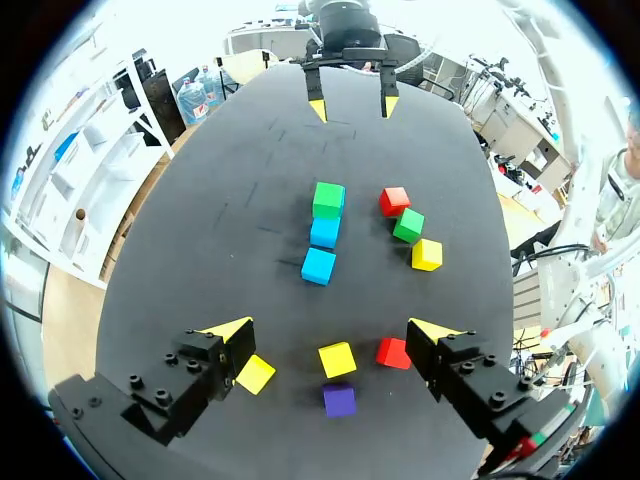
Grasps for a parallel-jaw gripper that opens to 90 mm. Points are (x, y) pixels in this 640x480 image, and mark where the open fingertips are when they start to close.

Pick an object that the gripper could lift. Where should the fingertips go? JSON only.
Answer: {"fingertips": [[303, 215], [348, 222]]}

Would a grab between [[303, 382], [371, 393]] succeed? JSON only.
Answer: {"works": true}

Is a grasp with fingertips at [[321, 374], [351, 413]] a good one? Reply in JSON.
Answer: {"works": false, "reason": "blocked"}

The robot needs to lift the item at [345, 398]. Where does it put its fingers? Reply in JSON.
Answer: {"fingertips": [[313, 399], [360, 393]]}

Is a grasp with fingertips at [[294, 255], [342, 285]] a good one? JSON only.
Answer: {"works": true}

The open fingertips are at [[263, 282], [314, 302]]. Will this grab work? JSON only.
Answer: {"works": false, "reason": "misses"}

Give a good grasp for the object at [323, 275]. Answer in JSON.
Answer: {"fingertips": [[296, 264], [339, 276]]}

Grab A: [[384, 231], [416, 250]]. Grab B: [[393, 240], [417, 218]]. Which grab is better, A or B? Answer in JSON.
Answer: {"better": "B", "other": "blocked"}

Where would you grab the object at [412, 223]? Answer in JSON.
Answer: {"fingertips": [[380, 223], [428, 234]]}

